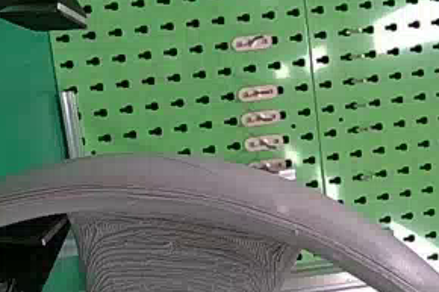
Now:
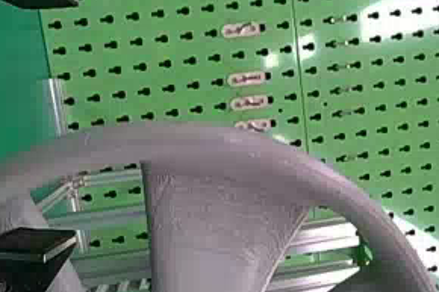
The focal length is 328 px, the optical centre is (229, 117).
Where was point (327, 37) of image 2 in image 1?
[342, 49]
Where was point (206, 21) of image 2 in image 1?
[217, 34]
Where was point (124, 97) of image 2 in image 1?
[132, 112]
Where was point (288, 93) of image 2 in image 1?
[301, 108]
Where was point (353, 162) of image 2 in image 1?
[370, 181]
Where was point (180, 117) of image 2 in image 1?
[189, 132]
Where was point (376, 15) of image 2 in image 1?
[393, 27]
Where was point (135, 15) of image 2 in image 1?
[144, 28]
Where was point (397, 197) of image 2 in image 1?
[418, 218]
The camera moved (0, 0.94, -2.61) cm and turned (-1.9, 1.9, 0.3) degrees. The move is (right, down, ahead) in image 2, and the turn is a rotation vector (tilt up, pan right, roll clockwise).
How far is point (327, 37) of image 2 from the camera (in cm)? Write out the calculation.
Same point in image 1: (342, 49)
Lens distortion: small
Corrected for the turn = (342, 49) rotated by (1.9, -1.9, -0.3) degrees = (330, 38)
Shift in x = 330 - 327 = 3 px, too small to triangulate
Depth by eye ~ 68.7 cm
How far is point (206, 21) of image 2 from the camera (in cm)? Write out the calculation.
Same point in image 1: (217, 34)
Lens distortion: small
Corrected for the turn = (217, 34) rotated by (1.9, -1.9, -0.3) degrees = (205, 22)
Shift in x = 205 - 206 = -1 px, too small to triangulate
Depth by eye ~ 65.8 cm
